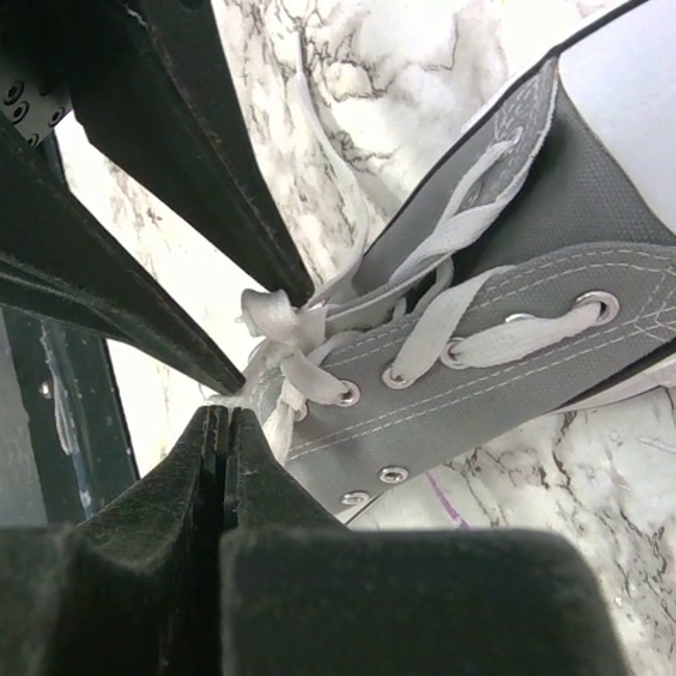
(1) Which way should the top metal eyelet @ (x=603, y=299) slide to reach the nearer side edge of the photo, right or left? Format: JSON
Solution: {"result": "right"}
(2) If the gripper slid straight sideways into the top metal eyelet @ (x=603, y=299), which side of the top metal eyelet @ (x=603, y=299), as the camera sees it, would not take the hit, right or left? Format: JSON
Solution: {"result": "right"}
